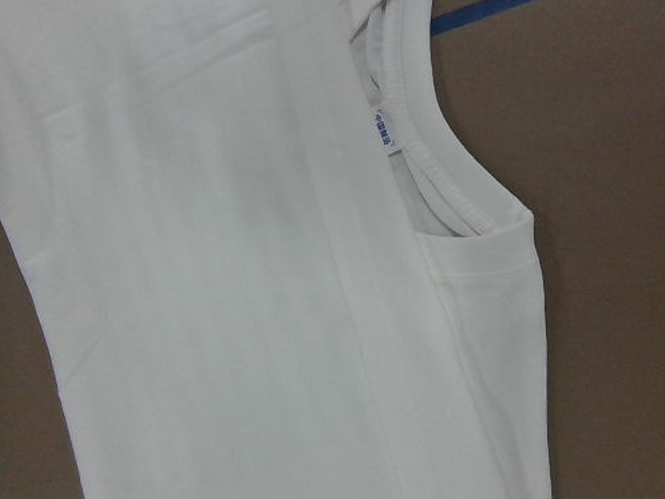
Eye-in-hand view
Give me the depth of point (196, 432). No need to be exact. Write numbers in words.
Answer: sixteen inches
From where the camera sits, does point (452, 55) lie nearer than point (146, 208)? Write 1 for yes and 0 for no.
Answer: 1
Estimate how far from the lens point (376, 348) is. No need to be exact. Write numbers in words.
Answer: fourteen inches
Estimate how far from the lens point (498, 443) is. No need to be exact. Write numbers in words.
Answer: thirteen inches
